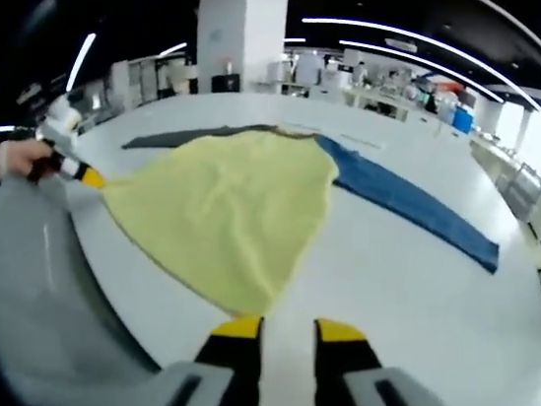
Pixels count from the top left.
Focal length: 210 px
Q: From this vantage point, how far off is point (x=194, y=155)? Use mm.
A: 395
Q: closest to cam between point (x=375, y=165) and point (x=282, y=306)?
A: point (x=282, y=306)
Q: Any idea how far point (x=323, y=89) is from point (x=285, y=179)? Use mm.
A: 2407
